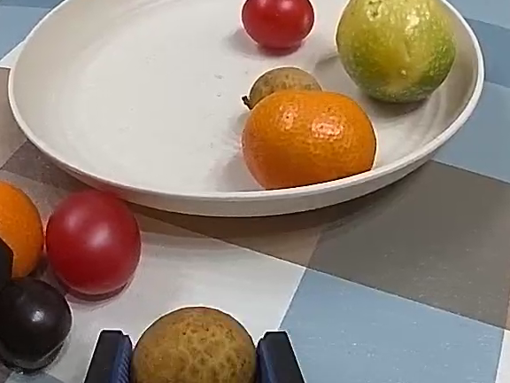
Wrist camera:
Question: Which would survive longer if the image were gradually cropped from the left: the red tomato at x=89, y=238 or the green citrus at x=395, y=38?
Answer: the green citrus

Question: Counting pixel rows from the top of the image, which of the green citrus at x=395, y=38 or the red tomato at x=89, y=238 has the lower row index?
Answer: the green citrus

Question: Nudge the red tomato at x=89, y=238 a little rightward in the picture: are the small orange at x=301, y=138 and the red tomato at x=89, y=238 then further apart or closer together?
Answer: closer together

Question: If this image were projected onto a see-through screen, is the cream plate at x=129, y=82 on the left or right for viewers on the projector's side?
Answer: left

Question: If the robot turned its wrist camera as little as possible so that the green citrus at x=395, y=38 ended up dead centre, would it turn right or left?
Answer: right

